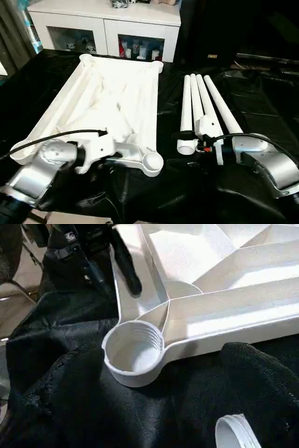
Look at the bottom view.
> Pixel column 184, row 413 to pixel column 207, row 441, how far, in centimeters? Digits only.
2.8
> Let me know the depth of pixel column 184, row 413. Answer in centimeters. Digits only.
16.4
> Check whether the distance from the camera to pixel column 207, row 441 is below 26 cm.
Yep
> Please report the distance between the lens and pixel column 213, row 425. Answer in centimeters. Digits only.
16.0
